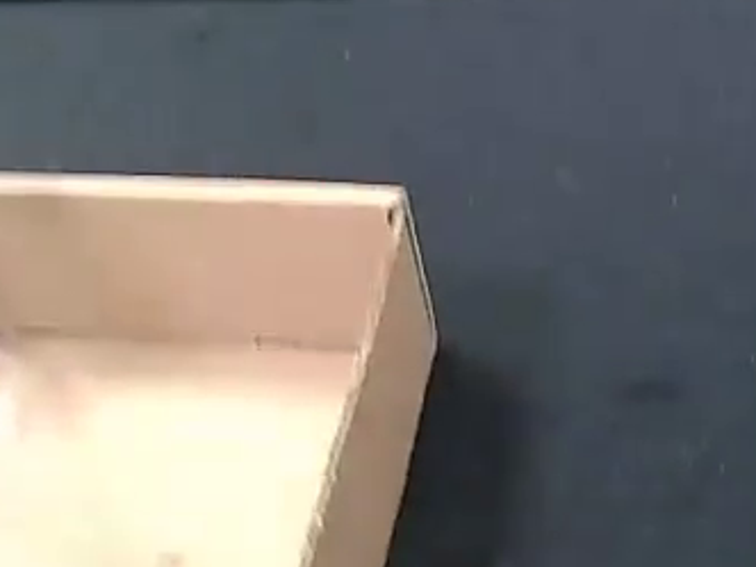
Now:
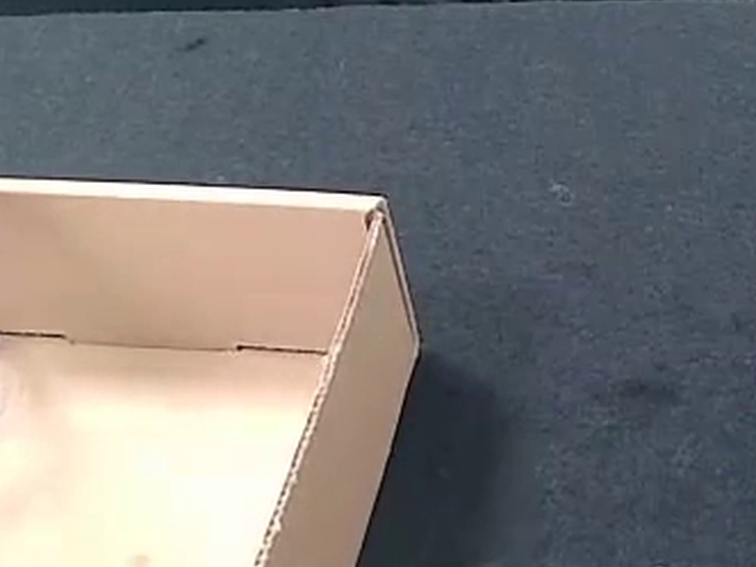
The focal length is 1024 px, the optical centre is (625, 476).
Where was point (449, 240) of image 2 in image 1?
[462, 232]
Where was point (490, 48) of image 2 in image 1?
[499, 38]
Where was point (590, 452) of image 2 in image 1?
[605, 445]
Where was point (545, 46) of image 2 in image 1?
[554, 35]
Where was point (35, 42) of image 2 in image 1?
[43, 30]
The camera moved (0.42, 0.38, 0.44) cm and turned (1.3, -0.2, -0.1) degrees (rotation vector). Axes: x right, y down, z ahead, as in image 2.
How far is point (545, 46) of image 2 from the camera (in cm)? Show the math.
Same point in image 1: (554, 35)
Lens distortion: small
Without the rotation = (554, 35) rotated by (-1.3, 0.2, 0.1) degrees = (559, 62)
Disparity in y = 62 − 46 = 16 px
Pixels from centre = 62 − 476 = -414 px
Depth = (focal length × move down − pixels from centre × move ahead) / disparity = (1024 × 0.38 − (-414) × 0.44) / 16 = (389.12 − (-182.16)) / 16 = 571.28 / 16 = 35.7 cm
